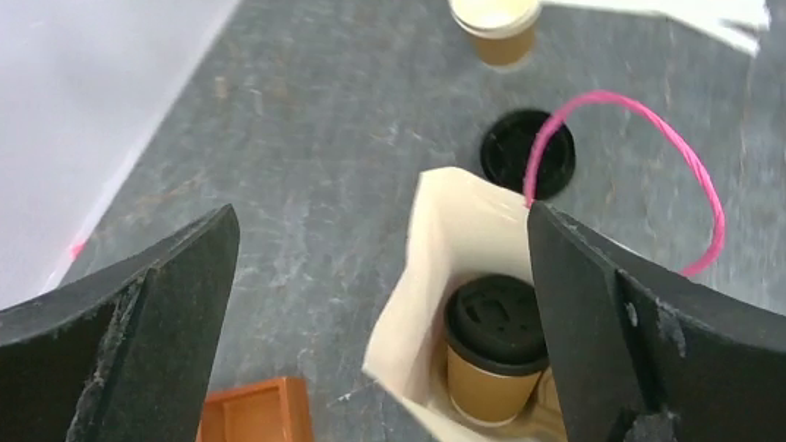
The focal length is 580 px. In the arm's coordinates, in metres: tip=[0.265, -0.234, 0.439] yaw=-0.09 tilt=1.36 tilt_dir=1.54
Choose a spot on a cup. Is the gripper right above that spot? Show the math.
Cup: at (496, 350)
Where the gripper would land: (504, 357)
Error right in the picture ≈ -0.004 m
Error up in the picture ≈ 0.005 m
Picture right, in the arm's axes = (cos(yaw), sin(yaw)) = (cos(-0.09), sin(-0.09)) = (0.996, -0.090)
Picture up, in the arm's axes = (-sin(yaw), cos(yaw)) = (0.090, 0.996)
Move = error right × picture right + error up × picture up = -0.004 × (0.996, -0.090) + 0.005 × (0.090, 0.996) = (-0.004, 0.005) m
Goal = tip + move = (0.265, -0.234) + (-0.004, 0.005) = (0.261, -0.229) m
Distance to move = √((-0.004)² + 0.005²) = 0.006 m
Lined up (within 0.02 m)? 0.006 < 0.02, so yes
